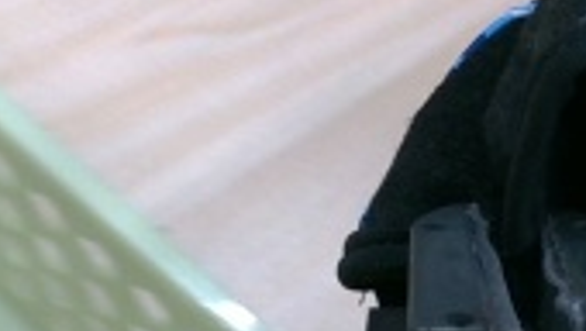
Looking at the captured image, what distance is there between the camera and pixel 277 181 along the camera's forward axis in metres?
0.266

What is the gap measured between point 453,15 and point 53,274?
0.223 m

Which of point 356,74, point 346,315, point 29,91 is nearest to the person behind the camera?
point 346,315

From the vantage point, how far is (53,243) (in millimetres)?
172

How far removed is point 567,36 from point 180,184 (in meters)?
0.185

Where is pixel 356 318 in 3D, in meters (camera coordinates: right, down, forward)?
(0.021, 0.049, 0.236)

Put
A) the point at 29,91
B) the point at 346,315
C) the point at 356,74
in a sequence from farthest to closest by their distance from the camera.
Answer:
the point at 356,74, the point at 29,91, the point at 346,315

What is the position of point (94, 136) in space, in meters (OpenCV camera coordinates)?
(-0.063, -0.009, 0.266)

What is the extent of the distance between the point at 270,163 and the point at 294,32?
0.070 meters

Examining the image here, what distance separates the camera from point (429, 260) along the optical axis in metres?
0.086

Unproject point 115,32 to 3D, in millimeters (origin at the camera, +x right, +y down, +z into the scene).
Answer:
(-63, -48, 297)

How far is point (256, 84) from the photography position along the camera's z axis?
0.293m

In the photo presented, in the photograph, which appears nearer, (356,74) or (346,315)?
(346,315)

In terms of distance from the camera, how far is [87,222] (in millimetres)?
155

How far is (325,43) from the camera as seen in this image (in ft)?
1.030

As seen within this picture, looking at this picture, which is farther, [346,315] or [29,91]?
[29,91]

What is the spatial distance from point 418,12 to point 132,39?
12.3cm

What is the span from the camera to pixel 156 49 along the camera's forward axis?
0.295 m

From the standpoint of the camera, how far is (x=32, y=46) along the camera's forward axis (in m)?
0.287

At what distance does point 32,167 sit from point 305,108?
143 millimetres

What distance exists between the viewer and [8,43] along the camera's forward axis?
286 mm

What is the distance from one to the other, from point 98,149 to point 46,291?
79mm
